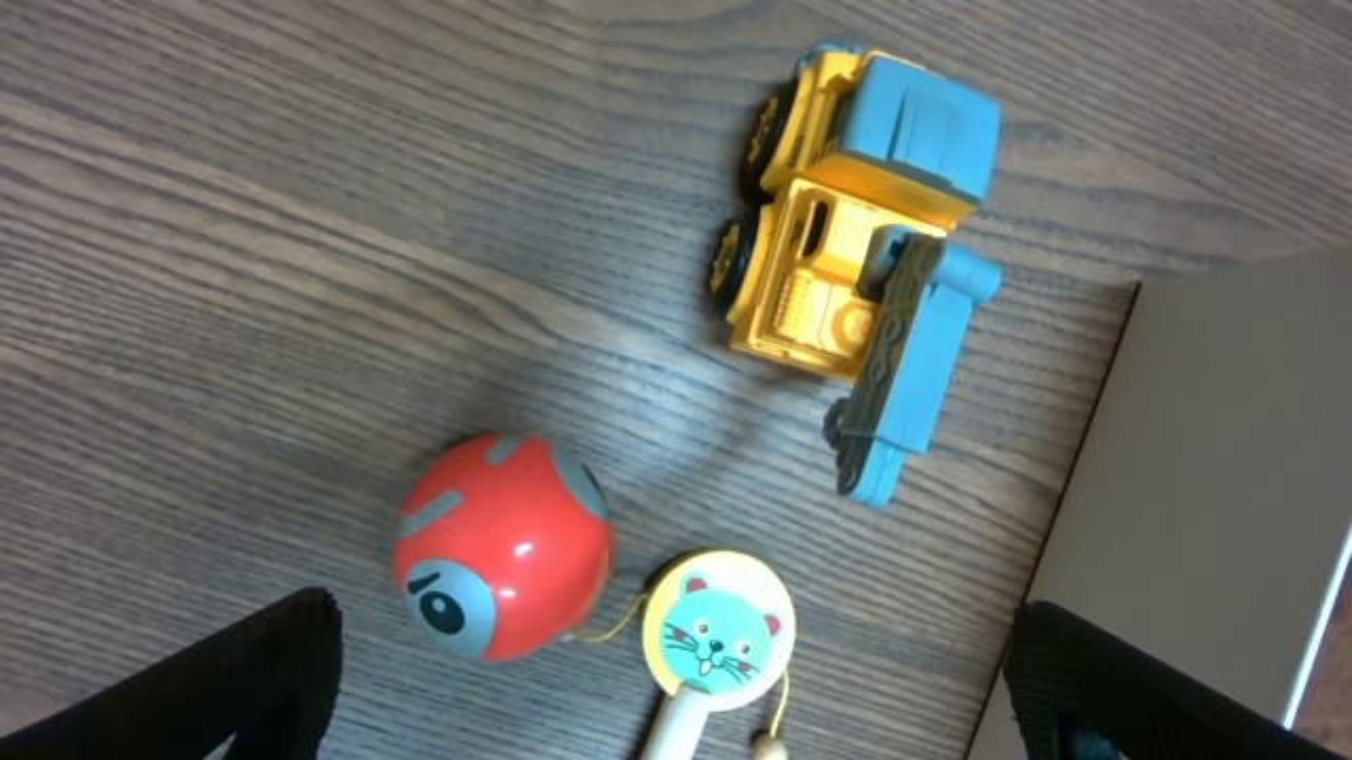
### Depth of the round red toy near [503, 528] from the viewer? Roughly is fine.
6 inches

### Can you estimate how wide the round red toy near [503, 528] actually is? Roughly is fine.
2 inches

